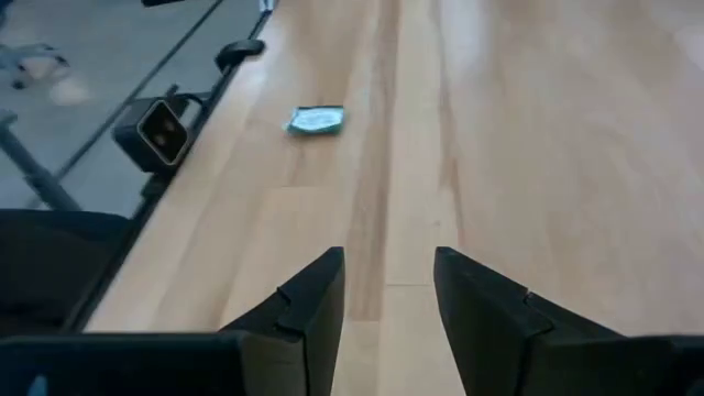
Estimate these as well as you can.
viewer distance to pixel (110, 155) (mm) = 1902
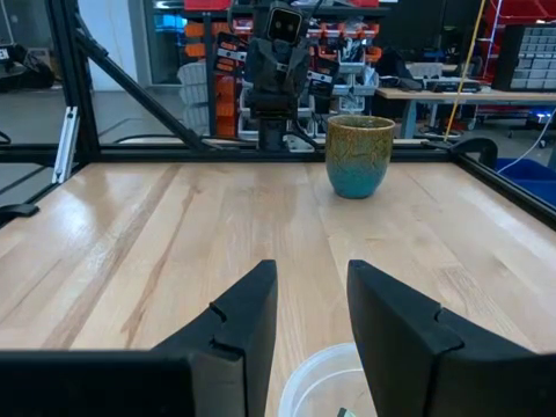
viewer distance to pixel (422, 269) (mm) = 414
